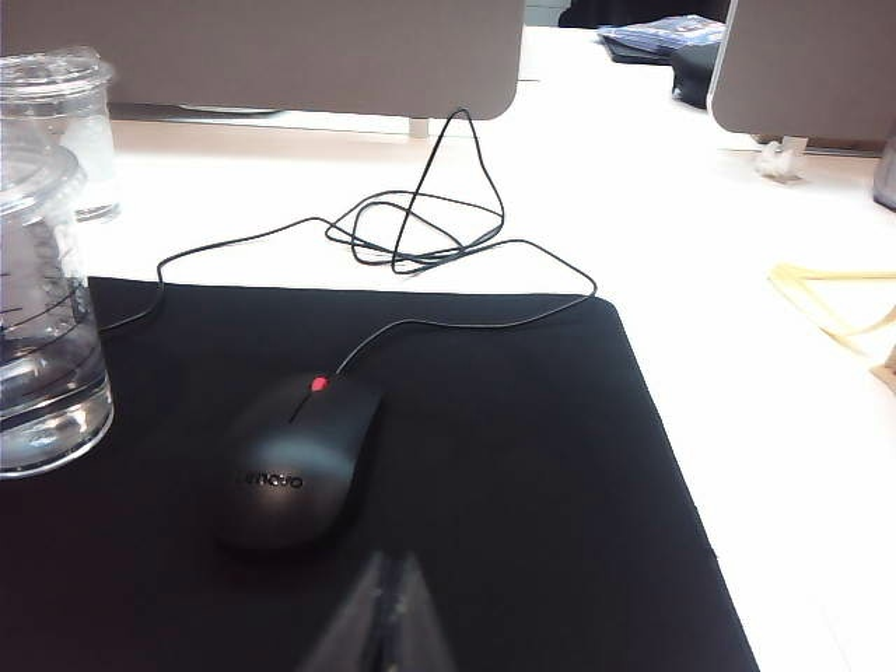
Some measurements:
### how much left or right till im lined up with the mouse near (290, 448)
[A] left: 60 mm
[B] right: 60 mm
A

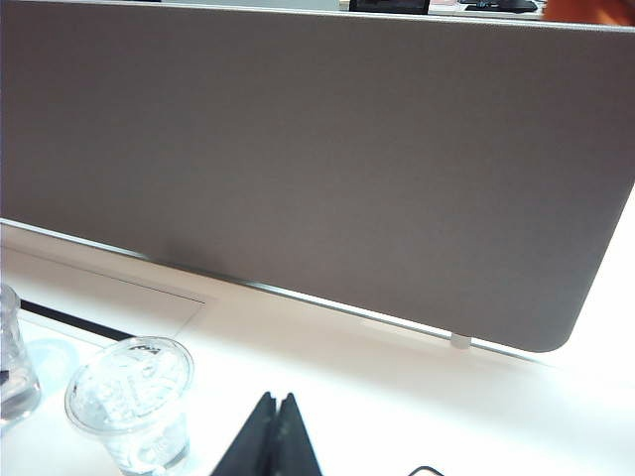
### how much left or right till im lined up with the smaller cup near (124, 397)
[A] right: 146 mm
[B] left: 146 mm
B

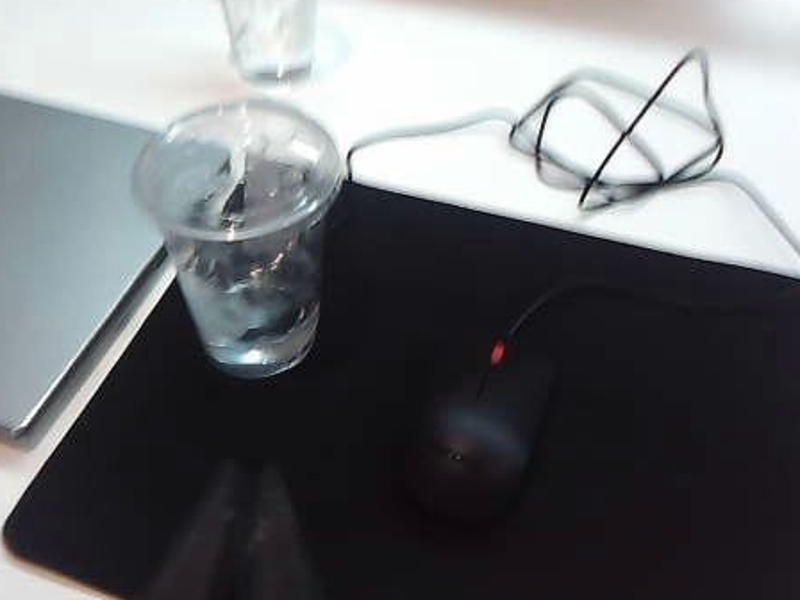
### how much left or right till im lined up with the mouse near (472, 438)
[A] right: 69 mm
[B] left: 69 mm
A

